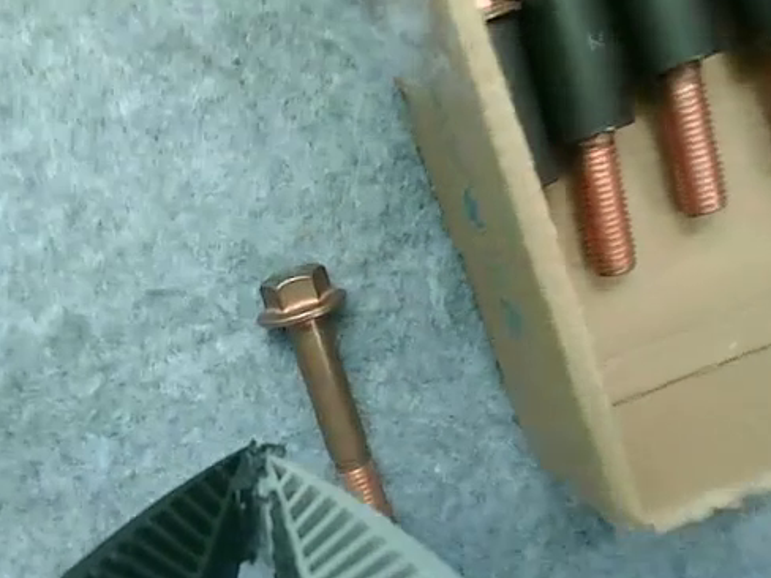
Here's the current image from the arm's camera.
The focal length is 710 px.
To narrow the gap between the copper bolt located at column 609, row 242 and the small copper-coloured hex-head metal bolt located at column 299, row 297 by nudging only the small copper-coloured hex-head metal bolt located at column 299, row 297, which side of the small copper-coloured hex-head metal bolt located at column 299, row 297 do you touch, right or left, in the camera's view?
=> left
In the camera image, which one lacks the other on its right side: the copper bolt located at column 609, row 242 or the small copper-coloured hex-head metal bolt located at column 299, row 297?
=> the copper bolt
